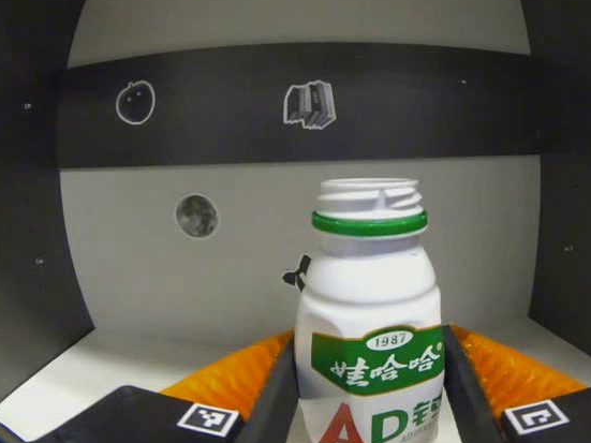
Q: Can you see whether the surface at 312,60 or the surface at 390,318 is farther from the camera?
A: the surface at 312,60
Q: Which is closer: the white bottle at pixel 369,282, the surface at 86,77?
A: the white bottle at pixel 369,282
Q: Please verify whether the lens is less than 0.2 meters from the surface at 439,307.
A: yes
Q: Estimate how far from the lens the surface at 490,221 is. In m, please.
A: approximately 0.290 meters
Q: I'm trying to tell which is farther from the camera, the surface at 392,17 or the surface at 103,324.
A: the surface at 103,324
